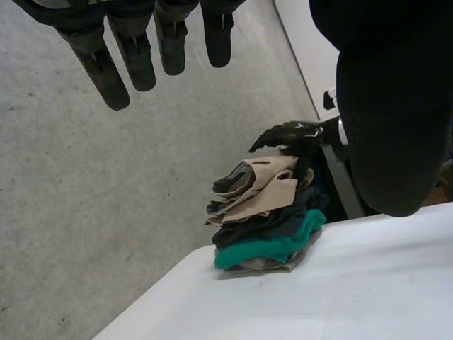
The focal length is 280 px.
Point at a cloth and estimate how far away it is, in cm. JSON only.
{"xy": [277, 248], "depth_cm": 54.4}
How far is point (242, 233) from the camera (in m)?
0.597
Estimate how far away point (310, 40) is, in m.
2.040
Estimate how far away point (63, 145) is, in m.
0.711
